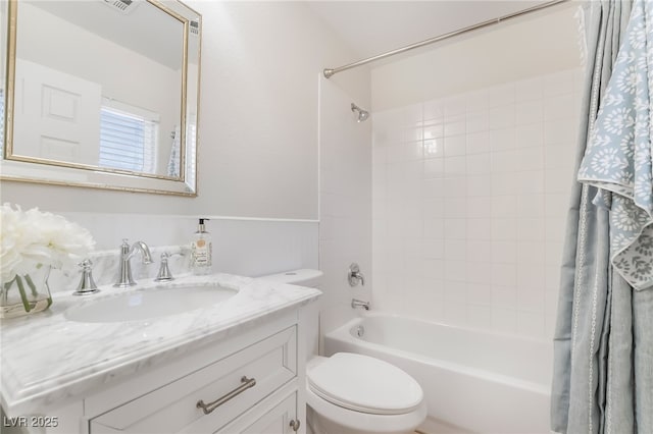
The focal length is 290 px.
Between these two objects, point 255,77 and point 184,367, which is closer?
point 184,367

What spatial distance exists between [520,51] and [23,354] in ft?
8.22

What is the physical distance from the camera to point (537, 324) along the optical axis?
177cm

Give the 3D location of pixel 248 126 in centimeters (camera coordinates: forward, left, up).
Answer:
(133, 36, 41)

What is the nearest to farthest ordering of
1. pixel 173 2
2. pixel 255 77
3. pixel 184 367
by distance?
1. pixel 184 367
2. pixel 173 2
3. pixel 255 77

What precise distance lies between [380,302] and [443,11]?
199cm

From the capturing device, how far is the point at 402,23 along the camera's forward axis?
187 cm

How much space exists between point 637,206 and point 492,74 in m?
1.60

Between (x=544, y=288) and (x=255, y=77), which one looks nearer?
(x=255, y=77)

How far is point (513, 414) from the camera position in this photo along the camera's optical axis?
1238 millimetres

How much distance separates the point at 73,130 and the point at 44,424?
0.77 m

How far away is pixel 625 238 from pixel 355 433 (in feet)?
3.45

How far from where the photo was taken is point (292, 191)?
5.13 feet

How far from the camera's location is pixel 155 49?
1023 millimetres

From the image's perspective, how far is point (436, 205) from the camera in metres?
2.11

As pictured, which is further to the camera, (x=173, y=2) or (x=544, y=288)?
(x=544, y=288)

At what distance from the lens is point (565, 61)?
172 centimetres

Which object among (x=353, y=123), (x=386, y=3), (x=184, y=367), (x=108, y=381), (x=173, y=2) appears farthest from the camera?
(x=353, y=123)

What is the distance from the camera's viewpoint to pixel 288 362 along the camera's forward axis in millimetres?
753

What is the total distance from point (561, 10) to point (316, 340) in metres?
2.34

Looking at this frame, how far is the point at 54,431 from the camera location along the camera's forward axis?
374mm

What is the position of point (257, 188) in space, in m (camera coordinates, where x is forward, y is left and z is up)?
(1.37, 0.32, 0.13)

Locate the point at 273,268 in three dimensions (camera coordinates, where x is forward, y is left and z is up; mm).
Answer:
(1422, 256, -251)
